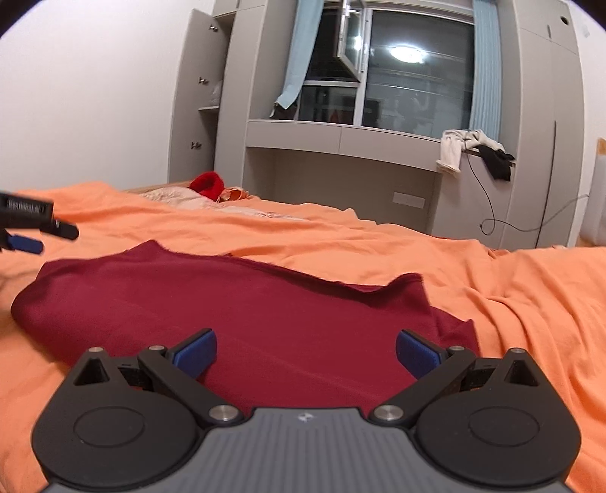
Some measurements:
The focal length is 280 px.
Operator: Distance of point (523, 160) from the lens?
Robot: approximately 1.25m
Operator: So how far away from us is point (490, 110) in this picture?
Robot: approximately 1.55m
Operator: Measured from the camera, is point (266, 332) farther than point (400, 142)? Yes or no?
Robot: no
